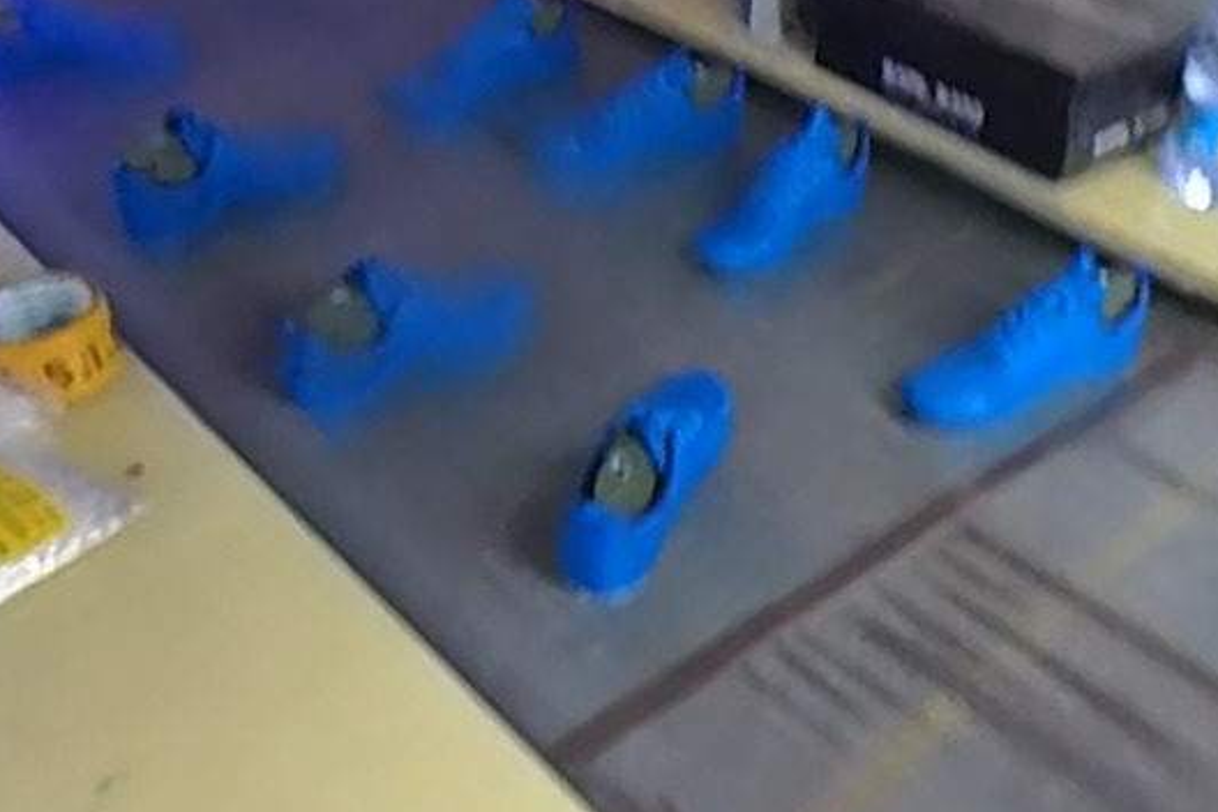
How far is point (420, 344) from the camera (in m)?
0.975
